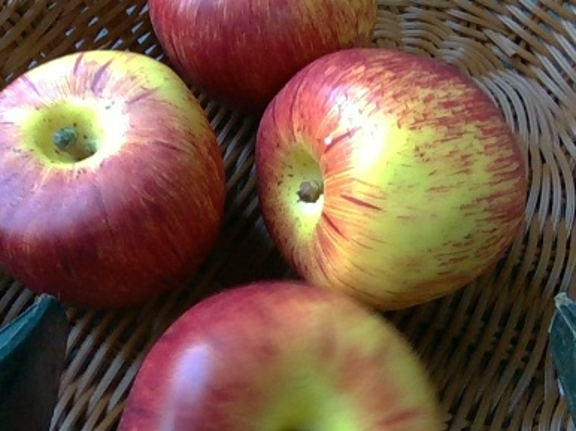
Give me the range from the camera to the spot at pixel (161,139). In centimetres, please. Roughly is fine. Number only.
15
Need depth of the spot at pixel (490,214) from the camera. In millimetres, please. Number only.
148
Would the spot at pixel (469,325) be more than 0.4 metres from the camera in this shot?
No
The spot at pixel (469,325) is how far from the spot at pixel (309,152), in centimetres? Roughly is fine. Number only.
9
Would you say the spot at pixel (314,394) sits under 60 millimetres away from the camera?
No
